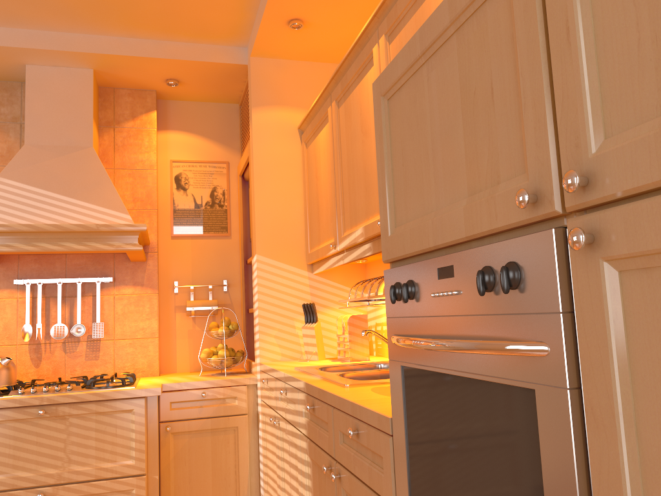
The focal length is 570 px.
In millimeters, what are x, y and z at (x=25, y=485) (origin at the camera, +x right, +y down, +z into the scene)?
(-1350, 1050, 2534)

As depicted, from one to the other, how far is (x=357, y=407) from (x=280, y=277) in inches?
65.0

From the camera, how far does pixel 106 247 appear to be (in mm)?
2814

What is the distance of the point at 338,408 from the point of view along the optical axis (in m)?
1.58

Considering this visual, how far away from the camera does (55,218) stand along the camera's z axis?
111 inches

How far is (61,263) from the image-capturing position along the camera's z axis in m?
3.24

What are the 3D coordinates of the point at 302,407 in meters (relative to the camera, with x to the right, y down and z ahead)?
(-0.10, 0.56, 2.01)

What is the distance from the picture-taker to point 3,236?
2.71 metres

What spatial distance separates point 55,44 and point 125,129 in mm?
618

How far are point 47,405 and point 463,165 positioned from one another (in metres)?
2.41

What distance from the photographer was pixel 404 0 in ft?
5.82

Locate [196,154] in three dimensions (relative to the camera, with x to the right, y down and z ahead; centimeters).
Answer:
(-86, -60, 368)

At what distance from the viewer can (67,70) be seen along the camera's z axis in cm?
314

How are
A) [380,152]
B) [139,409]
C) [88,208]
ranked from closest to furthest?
1. [380,152]
2. [139,409]
3. [88,208]

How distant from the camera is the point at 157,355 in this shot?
3320mm

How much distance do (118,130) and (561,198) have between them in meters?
3.21

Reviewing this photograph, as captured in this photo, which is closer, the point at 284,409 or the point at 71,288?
the point at 284,409

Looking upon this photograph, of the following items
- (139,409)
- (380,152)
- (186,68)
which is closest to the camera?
(380,152)

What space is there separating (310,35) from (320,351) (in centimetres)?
160

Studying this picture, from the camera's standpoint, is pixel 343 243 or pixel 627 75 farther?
pixel 343 243

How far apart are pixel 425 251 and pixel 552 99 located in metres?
0.41

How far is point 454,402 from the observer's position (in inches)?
37.5
